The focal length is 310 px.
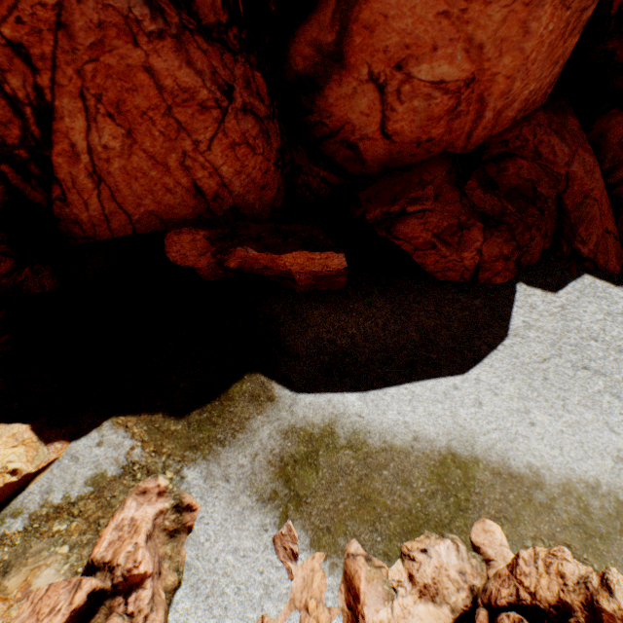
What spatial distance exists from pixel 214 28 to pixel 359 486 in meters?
15.4

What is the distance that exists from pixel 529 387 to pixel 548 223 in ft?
26.3

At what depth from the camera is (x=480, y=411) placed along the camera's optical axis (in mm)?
9297

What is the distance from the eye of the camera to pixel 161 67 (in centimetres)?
991

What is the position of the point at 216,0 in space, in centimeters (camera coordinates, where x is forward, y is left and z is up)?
(1045, 318, 1044)

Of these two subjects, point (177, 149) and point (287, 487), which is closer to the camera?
point (287, 487)

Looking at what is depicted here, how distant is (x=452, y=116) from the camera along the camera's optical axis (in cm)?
1327

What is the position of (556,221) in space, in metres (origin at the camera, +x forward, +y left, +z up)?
(13.63, -10.71, 3.94)

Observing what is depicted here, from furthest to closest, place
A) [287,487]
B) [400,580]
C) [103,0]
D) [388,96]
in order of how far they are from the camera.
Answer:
1. [388,96]
2. [103,0]
3. [287,487]
4. [400,580]

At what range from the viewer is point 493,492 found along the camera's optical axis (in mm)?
7832

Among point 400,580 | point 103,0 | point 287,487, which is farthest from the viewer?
point 103,0

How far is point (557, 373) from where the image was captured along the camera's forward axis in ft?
34.4

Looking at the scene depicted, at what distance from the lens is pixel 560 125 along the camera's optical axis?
14.1 metres

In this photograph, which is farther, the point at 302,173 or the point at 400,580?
the point at 302,173

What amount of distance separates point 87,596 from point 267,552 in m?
3.53

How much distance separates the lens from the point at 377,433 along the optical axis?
884 centimetres

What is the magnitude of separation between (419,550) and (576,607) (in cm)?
267

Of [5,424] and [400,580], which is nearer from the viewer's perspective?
[400,580]

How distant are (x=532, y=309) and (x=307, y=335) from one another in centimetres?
870

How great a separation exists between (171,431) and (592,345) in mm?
14402

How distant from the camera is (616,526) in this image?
755 centimetres

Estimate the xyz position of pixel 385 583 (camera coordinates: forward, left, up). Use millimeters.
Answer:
(6645, -1588, -5804)

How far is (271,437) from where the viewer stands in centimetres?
858
